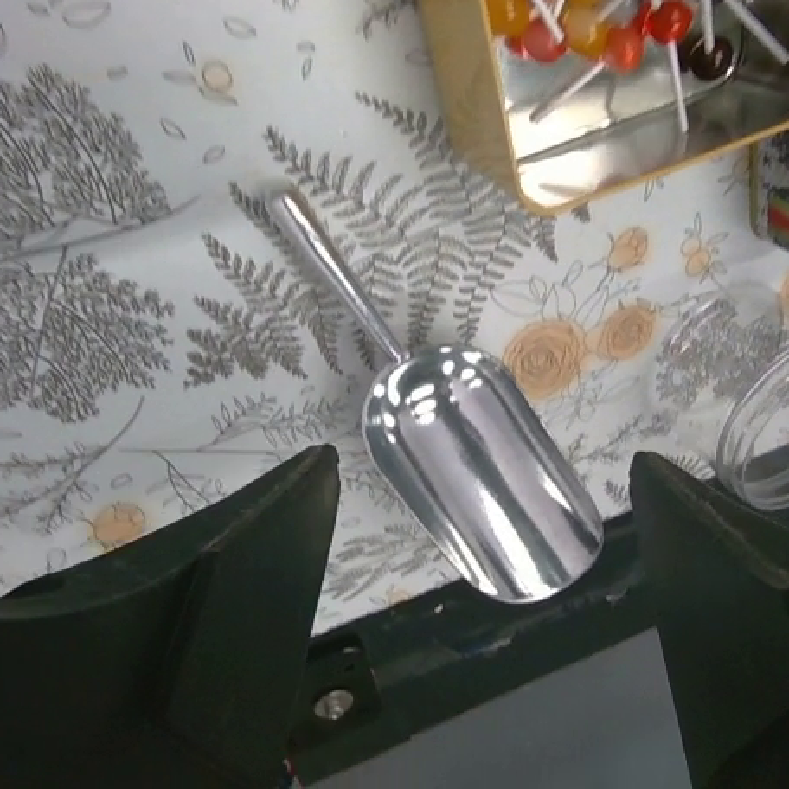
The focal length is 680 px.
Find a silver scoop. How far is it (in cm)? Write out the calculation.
Pixel: (454, 435)
Edge pixels: (289, 189), (558, 592)
Apparent span = √((558 - 289)² + (592 - 189)²) = 485 px
True span ≈ 15.4 cm
Depth = focal length × true span / apparent span = 680 × 15.4 / 485 = 21.6 cm
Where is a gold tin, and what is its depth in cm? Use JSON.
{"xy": [615, 139], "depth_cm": 23.9}
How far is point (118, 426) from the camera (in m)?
0.226
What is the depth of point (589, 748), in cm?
50.5
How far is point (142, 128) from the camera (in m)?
0.184
